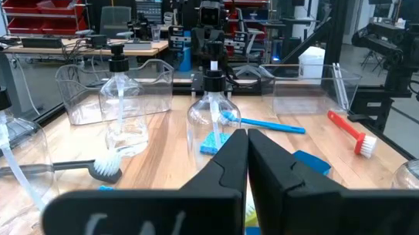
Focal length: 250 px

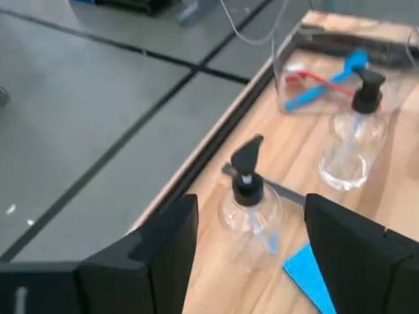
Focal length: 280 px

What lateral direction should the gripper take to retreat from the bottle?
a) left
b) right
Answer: a
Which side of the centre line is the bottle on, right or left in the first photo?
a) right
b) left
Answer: b
